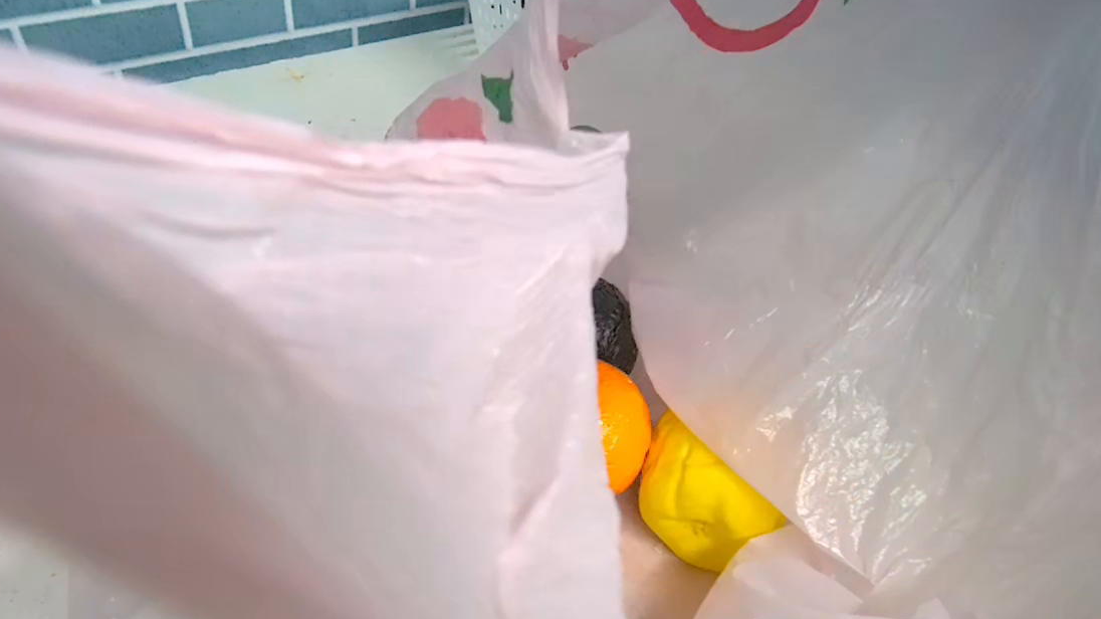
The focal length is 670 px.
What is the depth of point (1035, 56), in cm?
18.0
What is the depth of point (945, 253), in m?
0.21
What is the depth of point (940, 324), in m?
0.22
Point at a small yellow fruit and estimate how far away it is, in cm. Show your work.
Location: (699, 503)
Edge pixels: (660, 539), (727, 466)
Span in the image = √((727 − 660)² + (539 − 466)²) = 99 px
True span ≈ 3.9 cm
Distance from the camera = focal length × true span ÷ span in the image = 670 × 3.9 ÷ 99 = 26.4 cm
